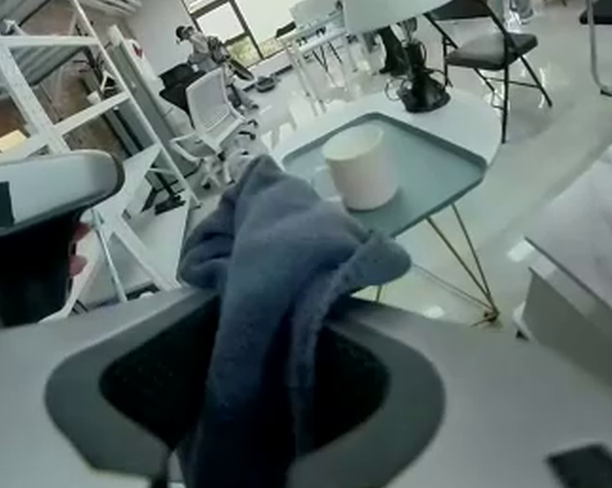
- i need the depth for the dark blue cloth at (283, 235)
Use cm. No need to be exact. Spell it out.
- Nine centimetres
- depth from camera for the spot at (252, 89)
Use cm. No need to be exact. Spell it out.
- Four hundred seven centimetres
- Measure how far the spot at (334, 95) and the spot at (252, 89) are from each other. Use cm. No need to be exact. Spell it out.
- One hundred ninety-four centimetres
